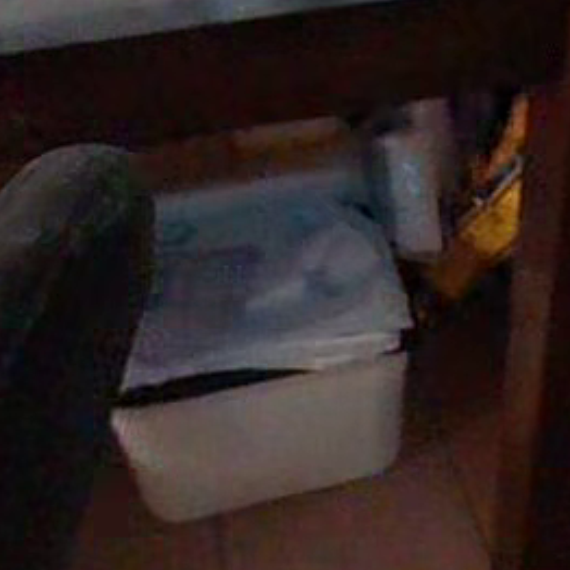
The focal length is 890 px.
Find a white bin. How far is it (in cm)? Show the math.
Pixel: (229, 449)
Endpoints: (131, 469), (402, 415)
Span in the image = √((402 - 131)² + (469 - 415)²) = 276 px
Actual span ≈ 28.7 cm
Distance from the camera = focal length × actual span / span in the image = 890 × 28.7 / 276 = 92.5 cm
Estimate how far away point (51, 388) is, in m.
0.072
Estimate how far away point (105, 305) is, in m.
0.085
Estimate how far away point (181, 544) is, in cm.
95.1
